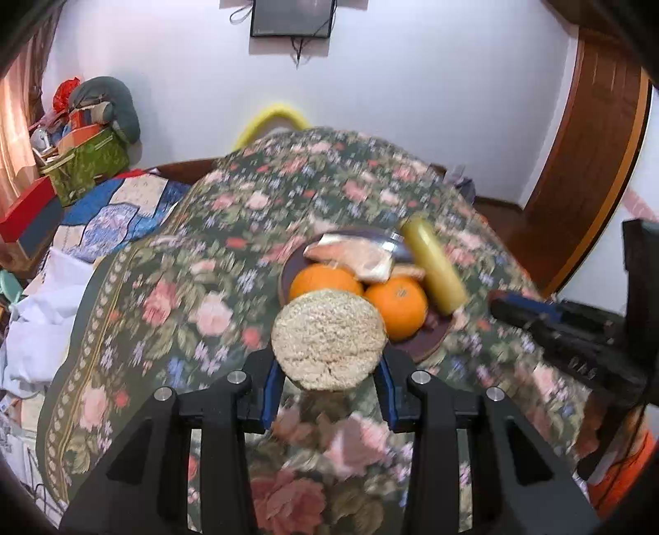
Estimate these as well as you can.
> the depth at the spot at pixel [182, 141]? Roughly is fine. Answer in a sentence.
The spot at pixel [182, 141] sits 47 inches from the camera.
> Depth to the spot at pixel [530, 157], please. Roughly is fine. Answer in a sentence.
The distance from the camera to the spot at pixel [530, 157] is 59 inches.
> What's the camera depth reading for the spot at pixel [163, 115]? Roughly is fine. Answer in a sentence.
The spot at pixel [163, 115] lies at roughly 41 inches from the camera.
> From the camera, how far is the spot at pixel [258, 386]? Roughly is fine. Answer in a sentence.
Relative to the camera, the spot at pixel [258, 386] sits at a depth of 3 inches.
